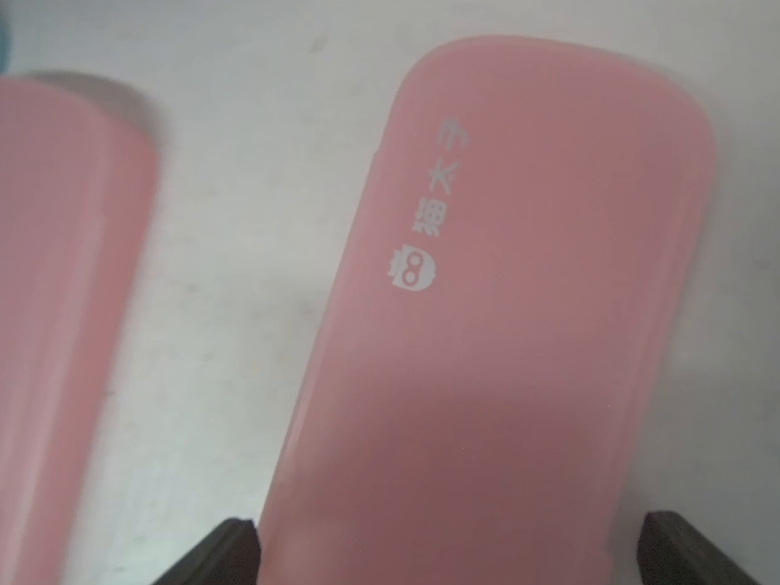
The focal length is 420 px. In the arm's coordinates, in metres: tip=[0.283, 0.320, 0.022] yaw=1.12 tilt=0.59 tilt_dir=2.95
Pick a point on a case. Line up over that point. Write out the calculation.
Case: pixel (506, 291)
Going straight down, the gripper lands at: (444, 510)
Gap right in the image ≈ 0.016 m
Gap up in the image ≈ 0.052 m
Image right, in the arm's axes = (cos(yaw), sin(yaw)) = (cos(1.12), sin(1.12)) = (0.436, 0.900)
Image up, in the arm's axes = (-sin(yaw), cos(yaw)) = (-0.900, 0.436)
Move = gap right * image right + gap up * image up = 0.016 * (0.436, 0.900) + 0.052 * (-0.900, 0.436) = (-0.040, 0.037) m
New position = tip + move = (0.283, 0.320) + (-0.040, 0.037) = (0.243, 0.357) m
Length of the move = sqrt((-0.040)^2 + 0.037^2) = 0.054 m
Lined up before the move (within 0.02 m)? 0.054 >= 0.02, so no
